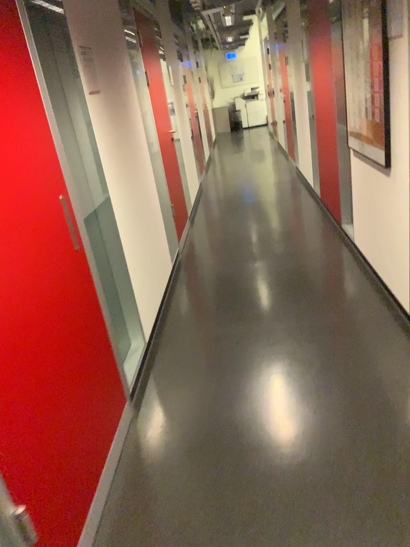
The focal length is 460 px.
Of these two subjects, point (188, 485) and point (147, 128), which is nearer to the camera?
point (188, 485)

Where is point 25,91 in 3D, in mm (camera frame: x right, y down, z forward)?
(-604, -594, 1541)

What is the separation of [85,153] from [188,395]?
1.32 metres

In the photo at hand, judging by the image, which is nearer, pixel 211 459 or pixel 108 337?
pixel 211 459

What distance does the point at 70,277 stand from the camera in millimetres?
1760

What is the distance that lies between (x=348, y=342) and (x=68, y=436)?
5.25 ft

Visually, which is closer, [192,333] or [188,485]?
[188,485]

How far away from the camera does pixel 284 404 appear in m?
2.14

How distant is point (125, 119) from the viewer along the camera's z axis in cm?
283

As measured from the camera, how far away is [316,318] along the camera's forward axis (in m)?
2.83

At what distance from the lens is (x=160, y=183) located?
375cm

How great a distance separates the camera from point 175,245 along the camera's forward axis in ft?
14.3

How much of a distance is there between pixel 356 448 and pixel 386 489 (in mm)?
208

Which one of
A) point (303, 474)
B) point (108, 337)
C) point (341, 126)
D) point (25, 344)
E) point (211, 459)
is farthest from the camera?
point (341, 126)

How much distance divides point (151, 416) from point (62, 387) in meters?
0.77

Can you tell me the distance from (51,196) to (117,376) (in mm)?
931

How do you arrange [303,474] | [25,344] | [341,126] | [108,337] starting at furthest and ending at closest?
[341,126] > [108,337] > [303,474] > [25,344]

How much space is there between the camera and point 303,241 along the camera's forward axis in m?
4.16

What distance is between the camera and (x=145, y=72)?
3.89 m

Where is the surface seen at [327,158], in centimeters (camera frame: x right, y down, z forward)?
(115, -103, 428)

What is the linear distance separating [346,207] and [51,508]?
3.33 metres

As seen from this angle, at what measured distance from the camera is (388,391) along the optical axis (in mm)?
2119

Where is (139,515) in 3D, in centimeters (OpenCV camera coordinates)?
(-24, 92, 170)
